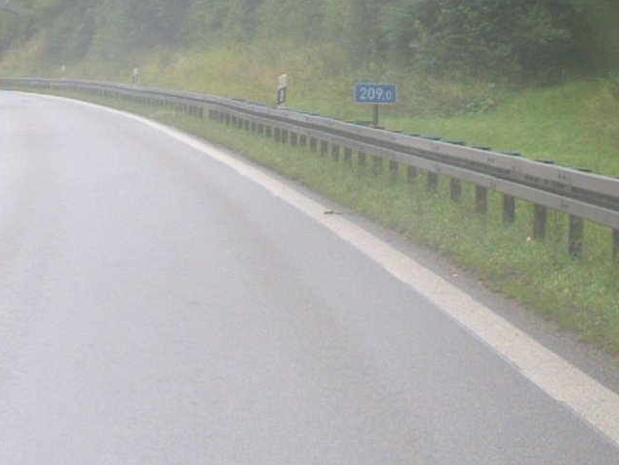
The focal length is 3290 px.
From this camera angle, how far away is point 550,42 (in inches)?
2958

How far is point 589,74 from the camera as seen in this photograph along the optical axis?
248 ft

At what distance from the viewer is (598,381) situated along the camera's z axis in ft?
51.6

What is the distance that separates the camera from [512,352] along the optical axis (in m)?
17.4

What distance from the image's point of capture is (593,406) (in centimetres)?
1466

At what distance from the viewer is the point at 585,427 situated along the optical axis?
13.6m
